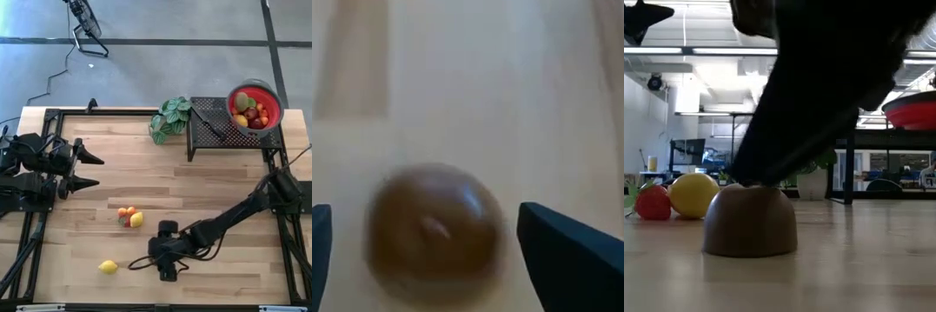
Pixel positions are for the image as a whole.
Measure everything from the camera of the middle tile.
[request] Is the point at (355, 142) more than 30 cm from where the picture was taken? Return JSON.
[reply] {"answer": false}
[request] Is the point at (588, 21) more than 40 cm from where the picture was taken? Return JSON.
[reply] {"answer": false}
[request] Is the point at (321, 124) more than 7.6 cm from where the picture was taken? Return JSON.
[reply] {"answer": true}
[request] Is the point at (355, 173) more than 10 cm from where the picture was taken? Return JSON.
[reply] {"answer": true}
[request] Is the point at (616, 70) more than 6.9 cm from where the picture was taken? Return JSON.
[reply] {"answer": true}
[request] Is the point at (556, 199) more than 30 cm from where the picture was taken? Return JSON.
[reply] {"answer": false}
